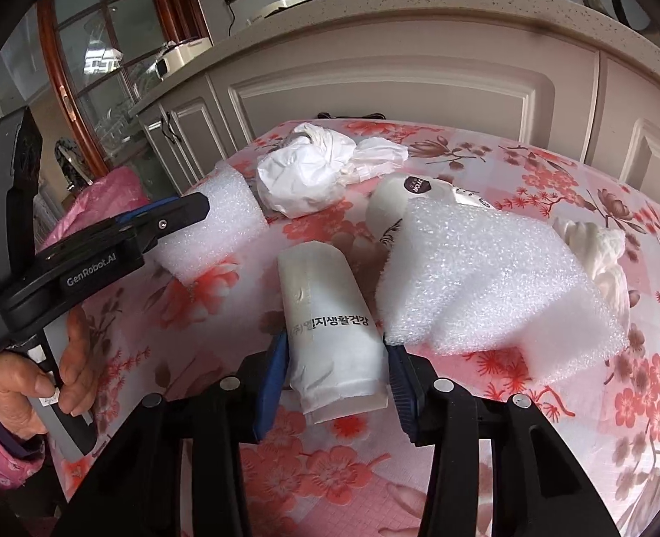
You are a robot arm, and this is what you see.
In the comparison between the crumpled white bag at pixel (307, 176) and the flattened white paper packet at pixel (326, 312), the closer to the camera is the flattened white paper packet.
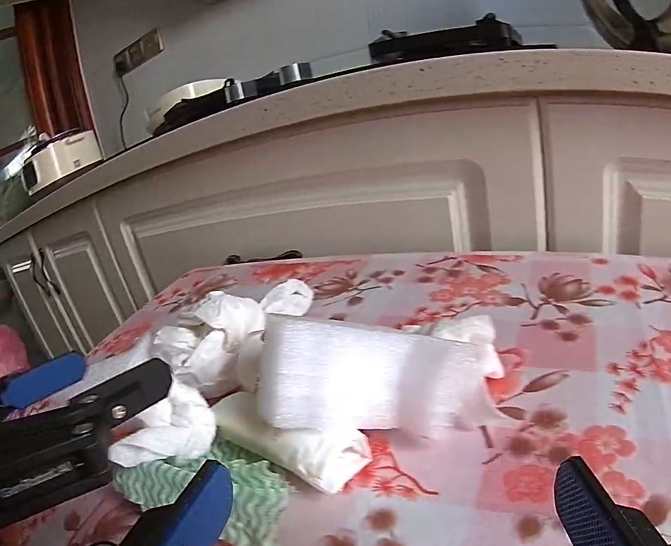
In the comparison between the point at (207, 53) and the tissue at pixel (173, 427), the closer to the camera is the tissue at pixel (173, 427).
